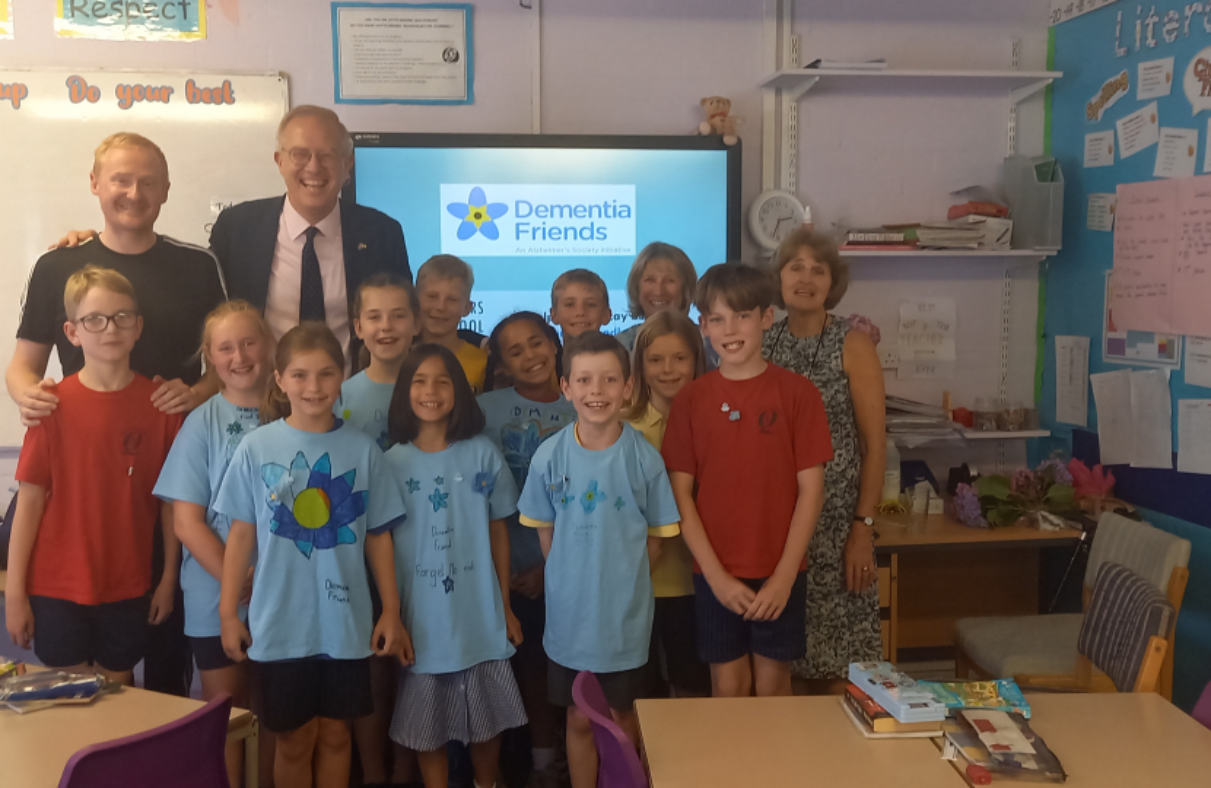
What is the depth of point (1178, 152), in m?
2.875
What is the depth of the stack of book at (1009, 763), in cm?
149.6
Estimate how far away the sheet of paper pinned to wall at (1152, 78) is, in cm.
297.3
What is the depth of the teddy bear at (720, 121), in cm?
331.1
